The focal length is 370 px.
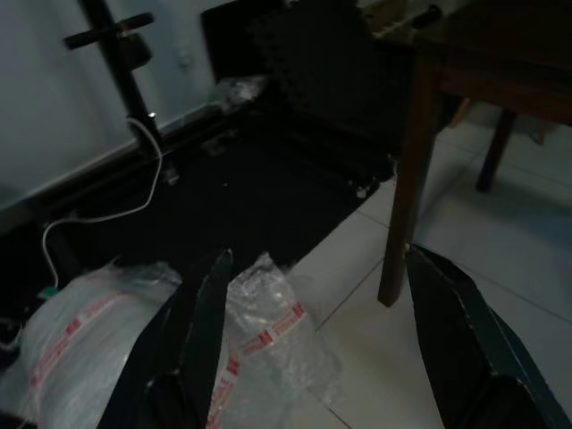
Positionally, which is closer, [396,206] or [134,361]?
[134,361]

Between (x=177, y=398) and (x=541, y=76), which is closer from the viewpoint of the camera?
(x=177, y=398)

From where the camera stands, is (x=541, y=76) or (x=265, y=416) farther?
(x=265, y=416)

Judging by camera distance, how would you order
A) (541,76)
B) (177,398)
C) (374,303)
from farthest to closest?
(374,303)
(541,76)
(177,398)

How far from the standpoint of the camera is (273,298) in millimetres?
931

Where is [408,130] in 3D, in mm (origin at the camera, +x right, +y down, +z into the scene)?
(202, -138, 615)

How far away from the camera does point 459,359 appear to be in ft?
0.253

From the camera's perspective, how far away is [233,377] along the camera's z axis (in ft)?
2.295

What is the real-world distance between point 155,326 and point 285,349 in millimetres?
829

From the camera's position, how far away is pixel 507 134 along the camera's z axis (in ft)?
3.522

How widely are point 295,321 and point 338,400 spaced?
0.198 metres

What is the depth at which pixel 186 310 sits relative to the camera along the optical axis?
0.262 feet

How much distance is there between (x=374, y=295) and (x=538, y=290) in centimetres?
41.9

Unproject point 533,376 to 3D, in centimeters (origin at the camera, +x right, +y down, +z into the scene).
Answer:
(4.4, 3.0, 6.5)

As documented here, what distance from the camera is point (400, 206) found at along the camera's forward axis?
0.733 m

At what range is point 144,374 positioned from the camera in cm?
6.6

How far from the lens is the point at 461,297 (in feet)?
0.263

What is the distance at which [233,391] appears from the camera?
0.714 m

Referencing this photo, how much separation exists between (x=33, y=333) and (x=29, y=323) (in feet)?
0.127

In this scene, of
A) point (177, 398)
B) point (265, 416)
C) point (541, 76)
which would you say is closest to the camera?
point (177, 398)

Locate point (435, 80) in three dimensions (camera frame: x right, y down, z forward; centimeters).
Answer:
(21.6, -19.3, 53.5)

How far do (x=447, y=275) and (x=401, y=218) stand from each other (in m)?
0.692

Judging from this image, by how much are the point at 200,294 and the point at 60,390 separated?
2.287 ft
